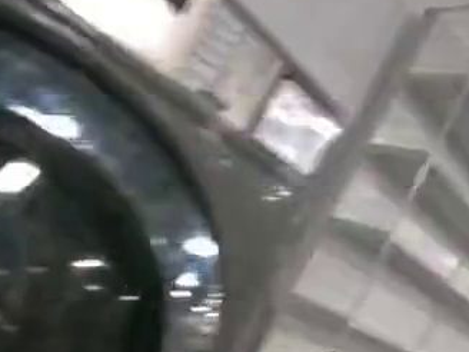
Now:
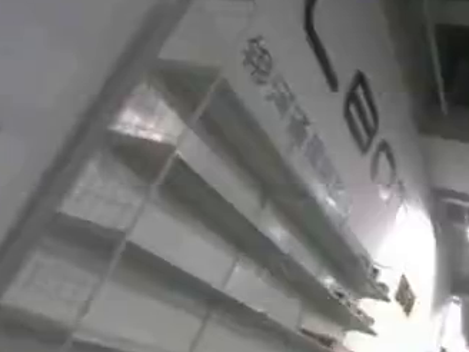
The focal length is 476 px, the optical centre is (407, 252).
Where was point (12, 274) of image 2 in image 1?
[301, 267]
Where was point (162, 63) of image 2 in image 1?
[412, 77]
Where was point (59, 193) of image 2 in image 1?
[332, 199]
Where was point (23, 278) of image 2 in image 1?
[307, 271]
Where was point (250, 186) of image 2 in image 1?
out of view
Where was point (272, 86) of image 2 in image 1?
out of view
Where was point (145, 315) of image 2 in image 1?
[387, 309]
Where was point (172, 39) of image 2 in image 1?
[420, 54]
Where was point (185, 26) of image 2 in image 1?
[431, 41]
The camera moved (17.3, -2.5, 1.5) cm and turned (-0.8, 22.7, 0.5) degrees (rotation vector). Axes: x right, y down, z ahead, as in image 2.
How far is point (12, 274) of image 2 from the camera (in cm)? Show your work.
Same point in image 1: (301, 267)
Lens distortion: too large to triangulate
Estimated depth: about 136.8 cm
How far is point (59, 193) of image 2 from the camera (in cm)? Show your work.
Same point in image 1: (332, 199)
Lens distortion: too large to triangulate
Estimated depth: about 146.5 cm
